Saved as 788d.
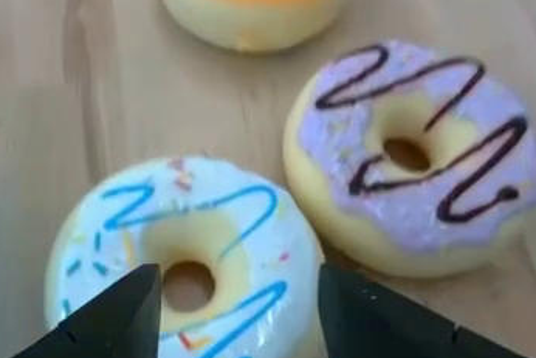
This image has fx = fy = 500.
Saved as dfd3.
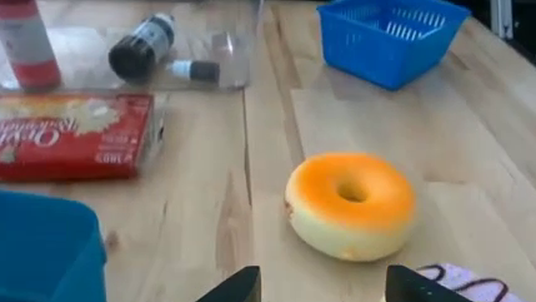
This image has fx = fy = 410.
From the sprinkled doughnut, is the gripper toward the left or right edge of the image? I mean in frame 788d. left
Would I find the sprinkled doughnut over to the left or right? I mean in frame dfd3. right
